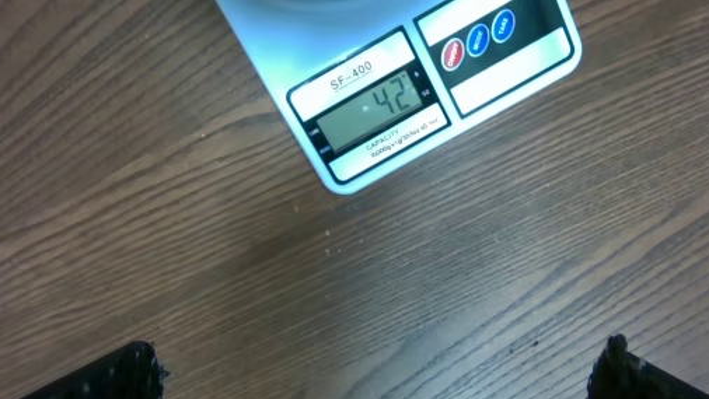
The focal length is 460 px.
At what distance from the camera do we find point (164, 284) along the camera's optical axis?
0.892 feet

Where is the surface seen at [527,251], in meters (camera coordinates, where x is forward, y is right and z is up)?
(0.261, 0.102, -0.031)

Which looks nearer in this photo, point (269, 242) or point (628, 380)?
point (628, 380)

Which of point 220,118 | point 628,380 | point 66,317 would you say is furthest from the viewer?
point 66,317

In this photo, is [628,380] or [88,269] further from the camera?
[88,269]

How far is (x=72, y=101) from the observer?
0.257 metres

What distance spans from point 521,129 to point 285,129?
132 mm

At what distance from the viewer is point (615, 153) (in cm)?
25.1

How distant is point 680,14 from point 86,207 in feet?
1.142

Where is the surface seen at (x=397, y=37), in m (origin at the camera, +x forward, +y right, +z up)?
(0.225, 0.021, 0.080)

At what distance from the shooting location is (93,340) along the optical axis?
27.9cm

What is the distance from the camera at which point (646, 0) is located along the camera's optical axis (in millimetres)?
238

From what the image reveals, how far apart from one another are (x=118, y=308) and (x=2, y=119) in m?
0.122

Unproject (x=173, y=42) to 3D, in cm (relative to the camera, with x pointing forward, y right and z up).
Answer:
(25.0, -9.7, 8.4)

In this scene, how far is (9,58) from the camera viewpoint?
25.5cm

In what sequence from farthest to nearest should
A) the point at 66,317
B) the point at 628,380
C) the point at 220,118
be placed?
the point at 66,317 > the point at 220,118 > the point at 628,380

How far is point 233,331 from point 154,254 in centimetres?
6.4

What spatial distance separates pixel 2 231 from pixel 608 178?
349mm

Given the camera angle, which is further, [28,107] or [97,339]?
[97,339]

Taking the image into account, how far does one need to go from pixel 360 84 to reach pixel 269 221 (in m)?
0.094

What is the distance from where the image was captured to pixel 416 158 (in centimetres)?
25.5

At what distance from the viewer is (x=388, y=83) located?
0.232 metres

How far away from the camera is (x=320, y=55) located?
0.745 feet
